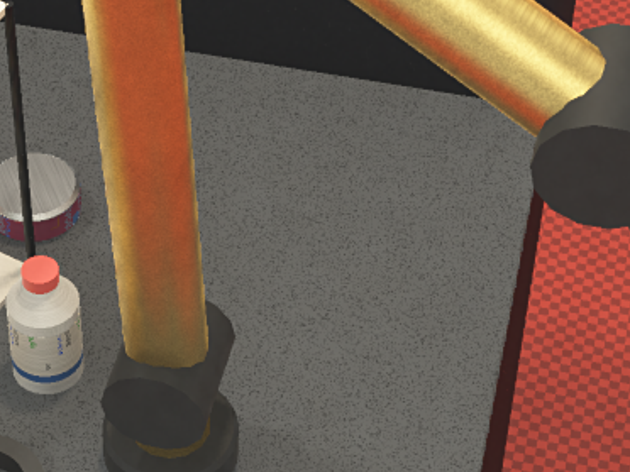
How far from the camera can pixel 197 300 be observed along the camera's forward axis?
1.562m

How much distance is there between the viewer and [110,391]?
1605 millimetres

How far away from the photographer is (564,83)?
1236mm

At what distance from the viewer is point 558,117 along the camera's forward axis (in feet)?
4.055

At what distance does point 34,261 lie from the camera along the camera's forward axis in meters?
1.693

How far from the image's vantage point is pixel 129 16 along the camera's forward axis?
1.342m

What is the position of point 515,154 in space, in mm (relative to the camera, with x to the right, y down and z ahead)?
(185, -75, 1968)

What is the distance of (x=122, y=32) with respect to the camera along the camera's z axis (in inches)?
53.25

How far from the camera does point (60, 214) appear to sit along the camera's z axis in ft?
6.087

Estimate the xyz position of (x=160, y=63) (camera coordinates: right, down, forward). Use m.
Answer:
(-0.101, -0.113, 1.379)
